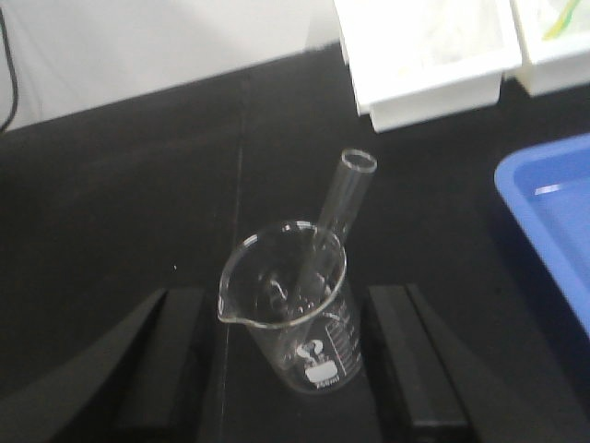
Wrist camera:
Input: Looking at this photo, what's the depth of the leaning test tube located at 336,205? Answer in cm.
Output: Around 24 centimeters.
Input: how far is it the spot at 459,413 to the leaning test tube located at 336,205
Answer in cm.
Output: Around 17 centimeters.
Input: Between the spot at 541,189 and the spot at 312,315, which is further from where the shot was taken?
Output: The spot at 541,189.
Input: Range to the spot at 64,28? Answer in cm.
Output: Around 69 centimeters.
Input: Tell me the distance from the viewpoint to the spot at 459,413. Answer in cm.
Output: Around 7 centimeters.
